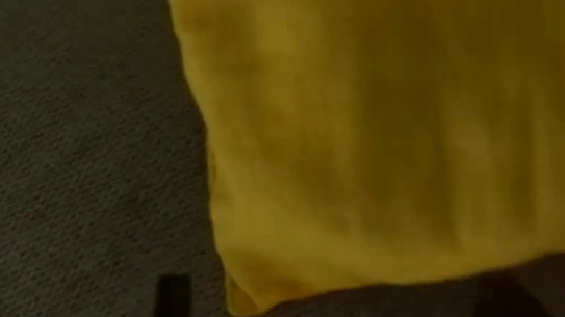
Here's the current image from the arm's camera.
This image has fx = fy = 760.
Input: Find the distance between the yellow pillow at <464, 79> and the point at <319, 213>. Answer in inches.
Output: Around 2.2 in
Input: Which object has the greater depth, the point at <73, 216> or the yellow pillow at <464, 79>?
Output: The point at <73, 216>
Input: Tell me how far into the scene the point at <486, 190> sits, measured from the camera. Answer in inches.
Output: Around 8.4 in
Input: By how much does the camera's distance to the point at <97, 213> exceed its distance to the point at <319, 213> in inches?
Output: Around 2.5 in
Input: With the point at <264, 151> as zero, what's the depth of the point at <17, 284> in inches?
Output: Around 2.1 in
